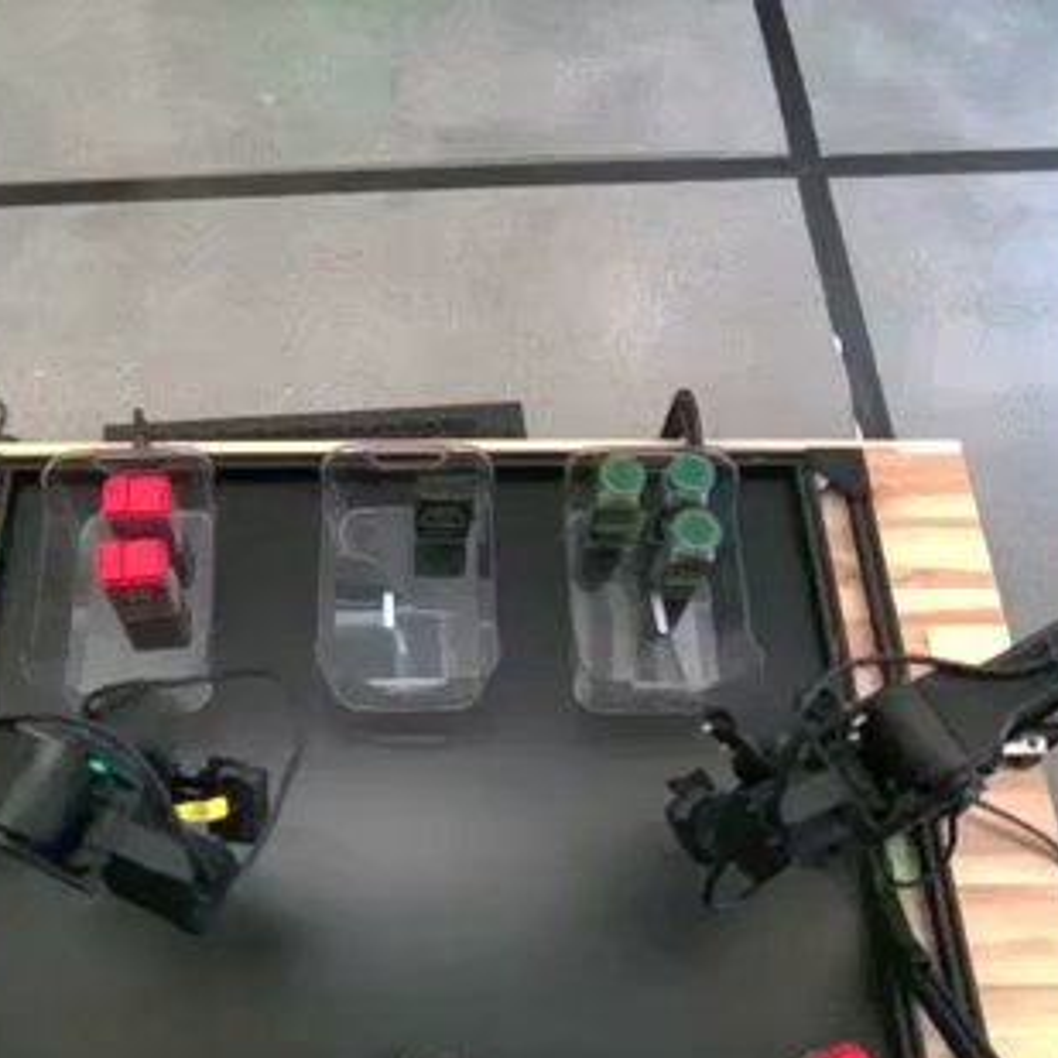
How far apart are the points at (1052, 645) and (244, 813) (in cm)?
54.5
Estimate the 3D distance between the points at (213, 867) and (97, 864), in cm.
7.4
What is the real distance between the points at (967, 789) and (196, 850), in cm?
48.4
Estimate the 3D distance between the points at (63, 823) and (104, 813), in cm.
3.6
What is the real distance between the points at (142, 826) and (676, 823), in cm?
39.9
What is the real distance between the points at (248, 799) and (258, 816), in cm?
1.5
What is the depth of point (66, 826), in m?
0.651
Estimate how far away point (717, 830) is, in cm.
82.1
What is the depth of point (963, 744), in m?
0.678
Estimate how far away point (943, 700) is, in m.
0.690
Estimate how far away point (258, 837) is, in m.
0.783
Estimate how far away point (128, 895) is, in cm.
68.9
